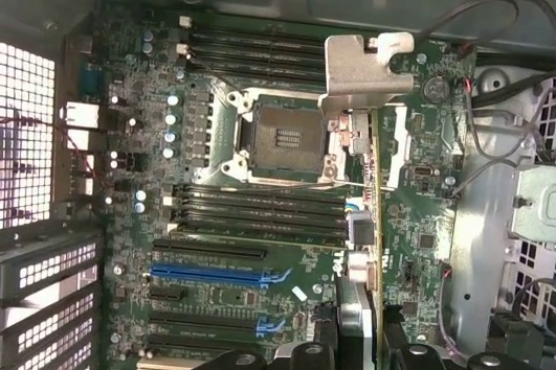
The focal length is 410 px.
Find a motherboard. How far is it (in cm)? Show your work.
Pixel: (238, 199)
Opposite edges: (99, 192), (453, 223)
Size in the image = √((453 - 99)² + (223 - 192)²) = 355 px
Physical size ≈ 28.7 cm
Distance = focal length · physical size / size in the image = 410 · 28.7 / 355 = 33.1 cm
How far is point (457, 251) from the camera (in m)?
0.362
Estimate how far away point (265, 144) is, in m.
0.329
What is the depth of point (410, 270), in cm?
34.1
